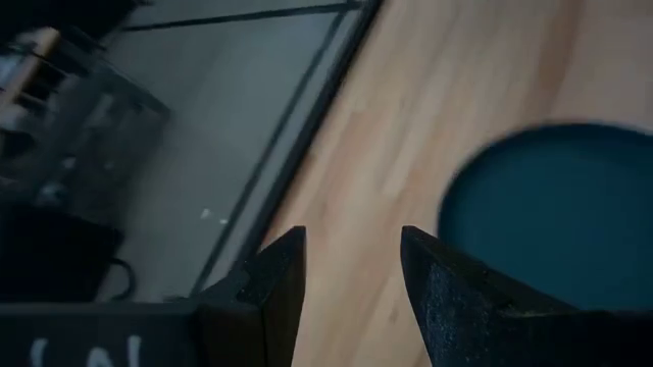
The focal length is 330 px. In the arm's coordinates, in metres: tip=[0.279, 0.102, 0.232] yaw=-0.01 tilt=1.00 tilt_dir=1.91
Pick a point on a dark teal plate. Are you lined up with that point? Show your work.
Dark teal plate: at (547, 208)
Where the gripper would land if it went straight down: (469, 336)
Gap right in the image ≈ 0.089 m
Gap up in the image ≈ 0.098 m
Image right, in the arm's axes = (cos(yaw), sin(yaw)) = (cos(-0.01), sin(-0.01)) = (1.000, -0.010)
Image up, in the arm's axes = (-sin(yaw), cos(yaw)) = (0.010, 1.000)
Move = gap right * image right + gap up * image up = 0.089 * (1.000, -0.010) + 0.098 * (0.010, 1.000) = (0.090, 0.097) m
New position = tip + move = (0.279, 0.102) + (0.090, 0.097) = (0.369, 0.199) m
Length of the move = sqrt(0.090^2 + 0.097^2) = 0.132 m
Lined up (within 0.02 m)? 0.132 >= 0.02, so no
